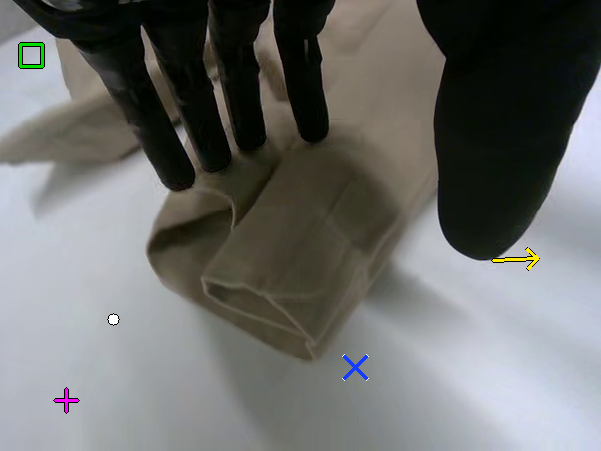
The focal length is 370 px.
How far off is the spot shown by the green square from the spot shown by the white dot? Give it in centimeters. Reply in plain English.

I get 51 cm.

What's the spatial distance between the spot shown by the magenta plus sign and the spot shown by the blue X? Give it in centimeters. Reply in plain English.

Somewhere around 13 cm.

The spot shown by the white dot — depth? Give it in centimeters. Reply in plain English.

Around 19 cm.

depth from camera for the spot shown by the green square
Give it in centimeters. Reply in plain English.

Around 50 cm.

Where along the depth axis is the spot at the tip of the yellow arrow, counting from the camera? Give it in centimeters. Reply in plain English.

It's 15 cm away.

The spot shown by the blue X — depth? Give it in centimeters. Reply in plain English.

About 14 cm.

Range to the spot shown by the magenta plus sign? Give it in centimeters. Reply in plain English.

17 cm, roughly.

